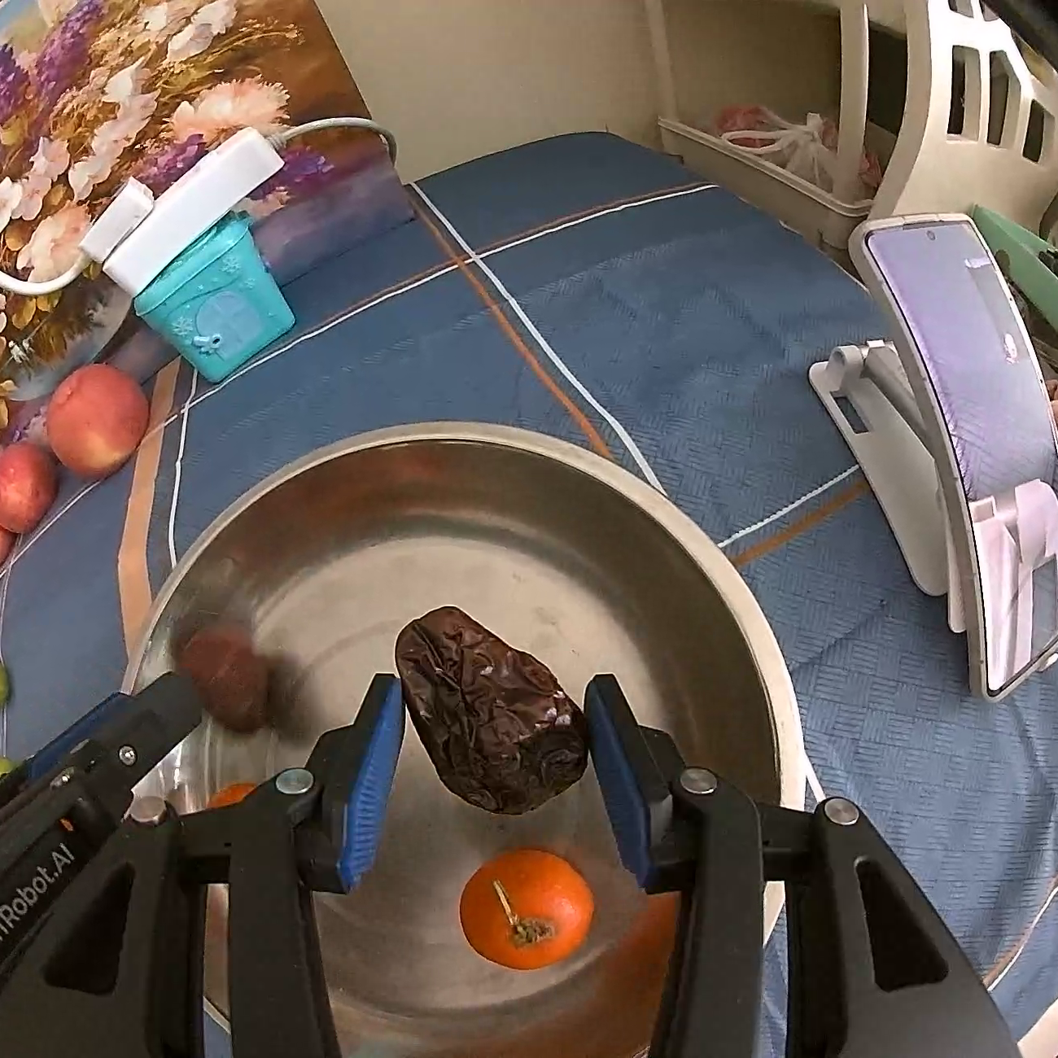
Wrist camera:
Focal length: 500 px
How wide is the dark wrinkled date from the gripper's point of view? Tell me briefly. Best guess: 1.4 inches.
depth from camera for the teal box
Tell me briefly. 9.2 inches from the camera.
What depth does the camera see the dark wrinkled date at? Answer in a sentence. It's 4.2 inches away.
